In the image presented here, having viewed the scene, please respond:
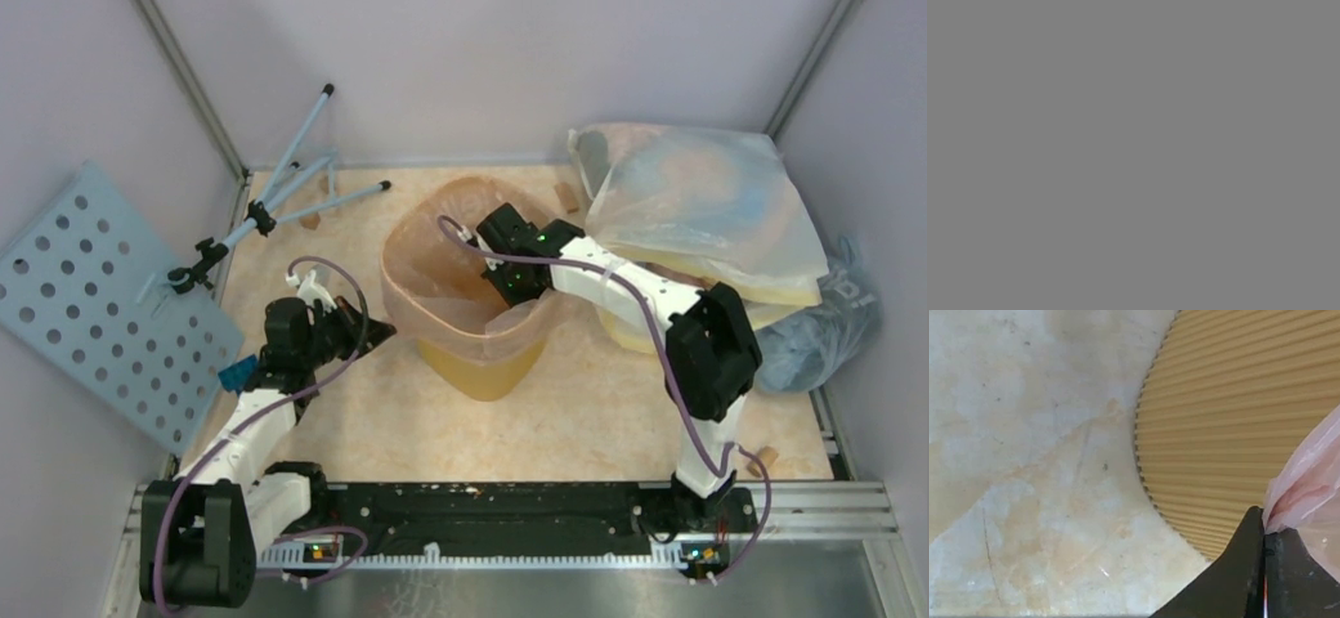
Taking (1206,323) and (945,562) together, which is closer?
(945,562)

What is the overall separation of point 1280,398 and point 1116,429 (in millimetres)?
86

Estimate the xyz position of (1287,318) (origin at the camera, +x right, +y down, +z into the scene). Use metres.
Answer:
(0.052, -0.050, 0.188)

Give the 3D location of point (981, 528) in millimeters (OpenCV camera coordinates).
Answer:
(-51, 22, 215)

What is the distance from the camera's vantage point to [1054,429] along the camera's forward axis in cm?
23.1

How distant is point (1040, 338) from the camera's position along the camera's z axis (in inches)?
8.95

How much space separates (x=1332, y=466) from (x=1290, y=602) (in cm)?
6.0

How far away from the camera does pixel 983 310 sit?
216 millimetres

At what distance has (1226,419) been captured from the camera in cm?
20.2

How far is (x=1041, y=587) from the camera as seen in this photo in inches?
8.95

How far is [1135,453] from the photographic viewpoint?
25.1cm

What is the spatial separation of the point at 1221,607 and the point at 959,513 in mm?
146

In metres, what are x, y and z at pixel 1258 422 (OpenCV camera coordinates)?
(0.042, -0.014, 0.187)

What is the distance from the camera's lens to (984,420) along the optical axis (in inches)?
8.50

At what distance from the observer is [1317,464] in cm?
13.3

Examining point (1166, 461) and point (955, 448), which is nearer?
point (955, 448)

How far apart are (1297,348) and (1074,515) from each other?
11.1 centimetres

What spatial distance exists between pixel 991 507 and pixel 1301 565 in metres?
0.14

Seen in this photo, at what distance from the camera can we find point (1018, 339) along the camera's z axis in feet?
0.73

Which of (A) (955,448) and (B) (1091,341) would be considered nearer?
(A) (955,448)

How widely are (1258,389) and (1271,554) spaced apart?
93 millimetres
